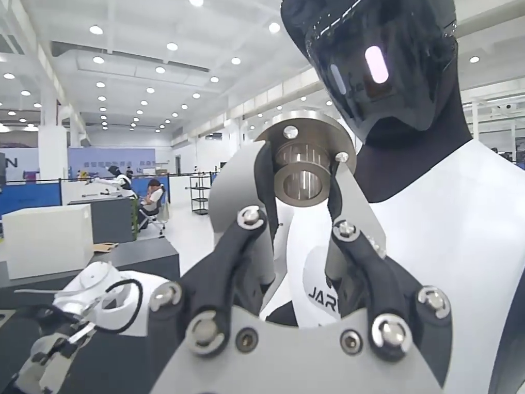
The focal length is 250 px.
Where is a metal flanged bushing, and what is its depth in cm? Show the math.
Position in the image: (308, 141)
Edge pixels: (273, 168), (351, 140)
Size in pixels = √((351 - 273)² + (168 - 140)²) = 83 px
Physical size ≈ 4.3 cm
Distance = focal length × physical size / size in pixels = 250 × 4.3 / 83 = 13.0 cm
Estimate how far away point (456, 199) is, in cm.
22.6
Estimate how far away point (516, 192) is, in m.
0.212
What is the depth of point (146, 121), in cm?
759.9
